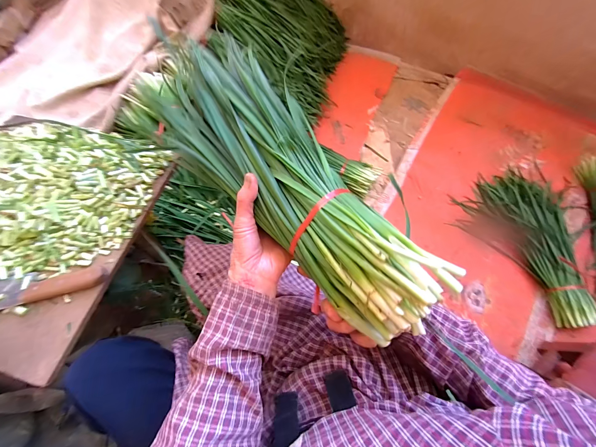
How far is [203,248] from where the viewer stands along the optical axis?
51.9cm

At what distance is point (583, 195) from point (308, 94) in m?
1.200

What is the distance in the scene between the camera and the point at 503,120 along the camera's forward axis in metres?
1.173

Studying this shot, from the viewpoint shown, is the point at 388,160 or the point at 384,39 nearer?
the point at 388,160

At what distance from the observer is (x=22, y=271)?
1.469ft

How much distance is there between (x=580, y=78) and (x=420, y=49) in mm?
680

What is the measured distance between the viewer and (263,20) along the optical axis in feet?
3.215

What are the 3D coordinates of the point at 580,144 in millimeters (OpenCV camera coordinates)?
(1285, -359, 1190)

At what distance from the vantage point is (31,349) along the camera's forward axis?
40.9 cm

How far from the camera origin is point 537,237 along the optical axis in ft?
2.874

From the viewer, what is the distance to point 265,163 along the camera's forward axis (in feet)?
0.937

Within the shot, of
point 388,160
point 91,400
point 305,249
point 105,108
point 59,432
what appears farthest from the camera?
point 388,160

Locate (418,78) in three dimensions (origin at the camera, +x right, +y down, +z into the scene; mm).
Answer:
(565, -681, 1224)

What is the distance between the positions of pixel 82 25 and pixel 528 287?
1.969 meters

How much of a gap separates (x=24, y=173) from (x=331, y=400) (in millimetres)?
657

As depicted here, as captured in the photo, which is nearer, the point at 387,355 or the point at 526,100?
the point at 387,355

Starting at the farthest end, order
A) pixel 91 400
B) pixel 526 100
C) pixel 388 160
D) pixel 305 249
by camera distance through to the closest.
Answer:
pixel 526 100 > pixel 388 160 > pixel 91 400 > pixel 305 249

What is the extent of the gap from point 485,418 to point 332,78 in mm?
1305

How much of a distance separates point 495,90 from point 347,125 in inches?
29.11

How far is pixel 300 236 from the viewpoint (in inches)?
10.29

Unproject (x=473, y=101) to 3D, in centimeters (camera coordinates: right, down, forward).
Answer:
(79.2, -55.0, 118.1)

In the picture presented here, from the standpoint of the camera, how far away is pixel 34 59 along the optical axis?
1089 millimetres

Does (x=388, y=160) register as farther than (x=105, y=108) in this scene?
Yes
